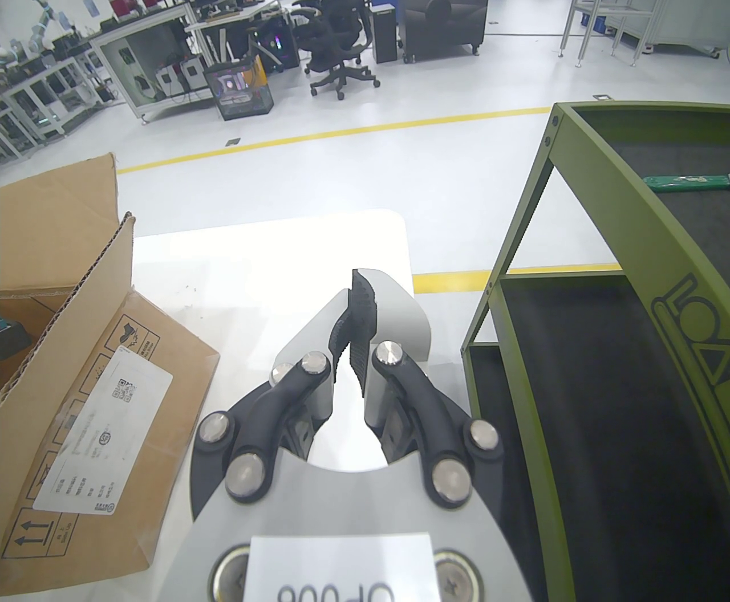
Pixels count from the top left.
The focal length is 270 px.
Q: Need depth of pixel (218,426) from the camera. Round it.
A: 0.07 m.
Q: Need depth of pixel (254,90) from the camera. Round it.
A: 2.43 m.
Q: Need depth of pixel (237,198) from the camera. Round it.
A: 1.74 m.
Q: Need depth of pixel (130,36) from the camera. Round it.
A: 2.51 m.
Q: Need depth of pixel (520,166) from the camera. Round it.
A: 1.52 m.
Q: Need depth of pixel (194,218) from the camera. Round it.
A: 1.68 m.
